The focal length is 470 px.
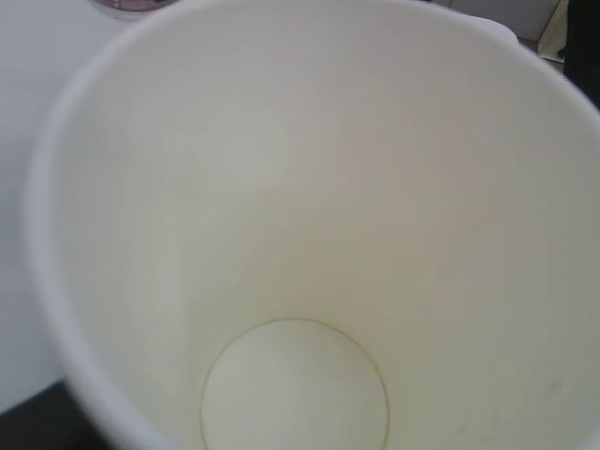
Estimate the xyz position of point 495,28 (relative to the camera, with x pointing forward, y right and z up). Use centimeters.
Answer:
(45.2, 19.0, 19.1)

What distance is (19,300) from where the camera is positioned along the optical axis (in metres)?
0.205

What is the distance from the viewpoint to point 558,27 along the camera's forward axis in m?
1.782

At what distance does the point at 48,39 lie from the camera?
33.4 centimetres

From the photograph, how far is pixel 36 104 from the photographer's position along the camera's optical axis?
0.288 meters

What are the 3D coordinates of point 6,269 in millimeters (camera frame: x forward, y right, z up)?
(213, -132, -20)

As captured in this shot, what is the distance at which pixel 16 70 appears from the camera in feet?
0.997

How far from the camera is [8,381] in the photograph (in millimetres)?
184

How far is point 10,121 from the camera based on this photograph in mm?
272

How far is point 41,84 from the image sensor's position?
302 mm

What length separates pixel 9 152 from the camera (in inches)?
10.10
